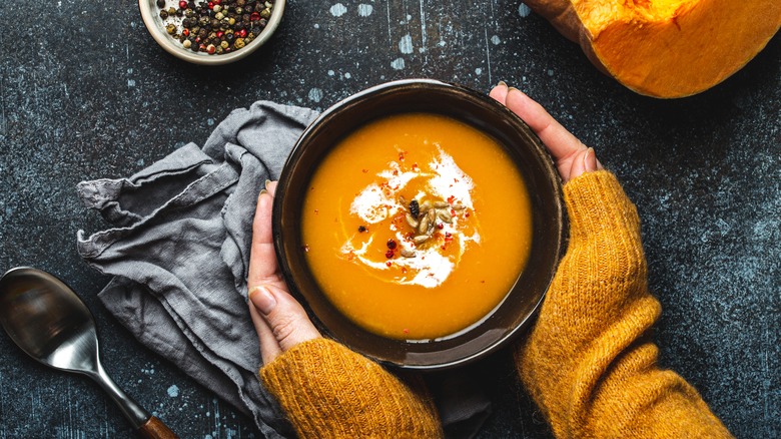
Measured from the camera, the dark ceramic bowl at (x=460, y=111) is 598 mm away.
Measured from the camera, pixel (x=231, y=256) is 628 mm away.
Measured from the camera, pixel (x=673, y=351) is 665 mm away.
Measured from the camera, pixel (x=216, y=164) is 654 mm away.
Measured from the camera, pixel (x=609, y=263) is 593 mm away.
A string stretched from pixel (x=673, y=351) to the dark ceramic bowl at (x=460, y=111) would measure 212 mm.
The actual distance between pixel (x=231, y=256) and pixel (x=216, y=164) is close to 63 mm.
